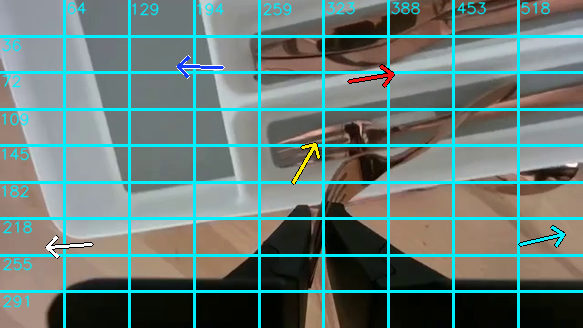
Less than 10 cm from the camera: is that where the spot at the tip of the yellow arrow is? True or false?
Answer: false
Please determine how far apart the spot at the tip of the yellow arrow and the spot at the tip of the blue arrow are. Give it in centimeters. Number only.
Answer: 10.9
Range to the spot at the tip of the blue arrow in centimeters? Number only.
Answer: 20.4
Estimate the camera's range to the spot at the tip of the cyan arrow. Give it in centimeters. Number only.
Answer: 19.1
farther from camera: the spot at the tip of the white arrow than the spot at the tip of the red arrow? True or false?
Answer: true
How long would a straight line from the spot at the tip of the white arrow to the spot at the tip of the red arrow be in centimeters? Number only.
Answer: 30.0
